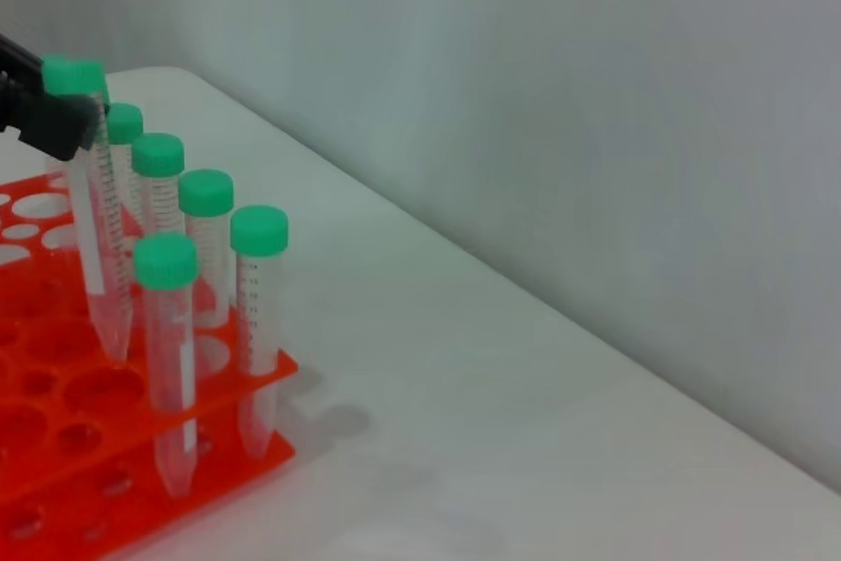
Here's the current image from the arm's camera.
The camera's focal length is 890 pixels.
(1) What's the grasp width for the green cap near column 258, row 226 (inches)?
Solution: It's about 0.8 in across.
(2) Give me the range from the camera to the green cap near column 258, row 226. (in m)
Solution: Depth: 0.304 m.
